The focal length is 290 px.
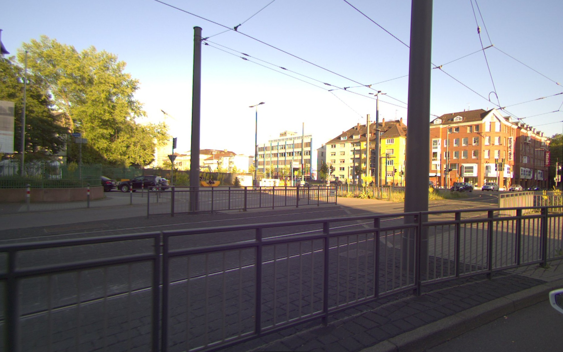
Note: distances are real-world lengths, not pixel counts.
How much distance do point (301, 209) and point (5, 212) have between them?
415 inches

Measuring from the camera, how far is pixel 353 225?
8.21 m

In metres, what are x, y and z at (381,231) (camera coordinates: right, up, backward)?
(2.53, -1.31, -7.44)

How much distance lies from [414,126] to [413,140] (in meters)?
0.20

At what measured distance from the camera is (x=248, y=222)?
844 centimetres

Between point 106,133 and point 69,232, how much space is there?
169 ft

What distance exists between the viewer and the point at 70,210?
1107cm

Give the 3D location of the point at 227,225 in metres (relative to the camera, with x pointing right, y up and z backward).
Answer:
(-1.54, -1.25, -7.91)

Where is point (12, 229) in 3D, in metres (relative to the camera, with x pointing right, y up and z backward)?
(-6.20, -1.13, -6.59)

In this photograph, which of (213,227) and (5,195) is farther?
(5,195)

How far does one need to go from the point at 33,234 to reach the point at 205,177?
41.2m

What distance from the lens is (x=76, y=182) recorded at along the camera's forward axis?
15127mm

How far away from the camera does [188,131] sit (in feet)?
33.5

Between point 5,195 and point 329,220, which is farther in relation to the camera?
point 5,195

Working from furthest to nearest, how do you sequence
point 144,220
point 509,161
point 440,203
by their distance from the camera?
point 509,161
point 440,203
point 144,220

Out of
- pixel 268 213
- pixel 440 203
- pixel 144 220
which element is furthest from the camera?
pixel 440 203

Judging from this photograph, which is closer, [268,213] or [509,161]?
[268,213]

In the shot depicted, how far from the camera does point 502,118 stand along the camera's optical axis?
2872 inches

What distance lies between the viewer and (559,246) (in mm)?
4985

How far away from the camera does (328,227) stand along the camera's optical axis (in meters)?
7.96

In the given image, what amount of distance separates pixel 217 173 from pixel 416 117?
46.9 metres

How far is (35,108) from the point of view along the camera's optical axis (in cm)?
4004

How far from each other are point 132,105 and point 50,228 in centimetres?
5553
